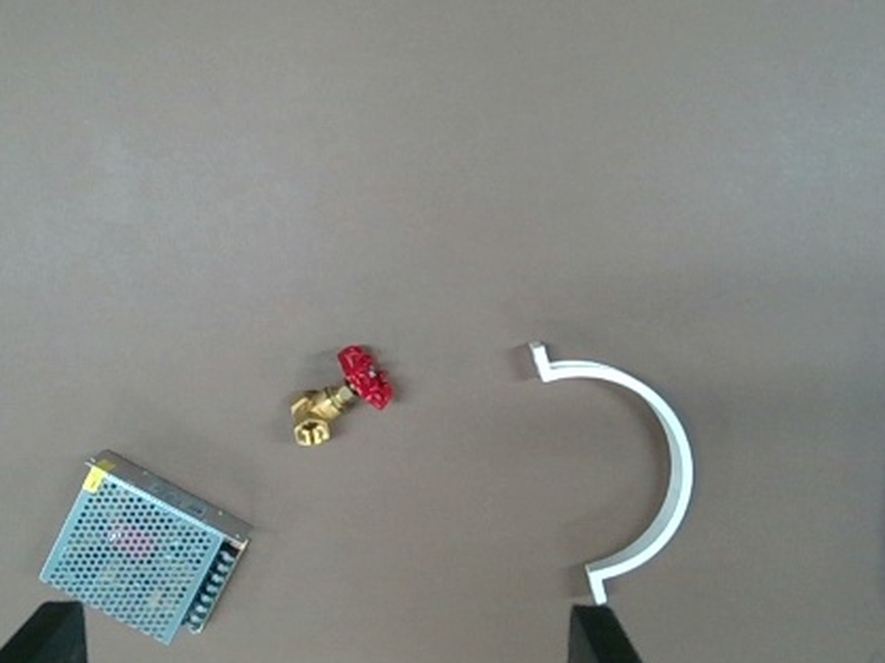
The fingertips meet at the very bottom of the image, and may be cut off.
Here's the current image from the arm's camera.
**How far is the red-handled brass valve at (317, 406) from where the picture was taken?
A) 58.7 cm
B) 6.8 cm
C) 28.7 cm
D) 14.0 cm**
A

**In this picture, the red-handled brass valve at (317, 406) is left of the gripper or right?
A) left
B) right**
A

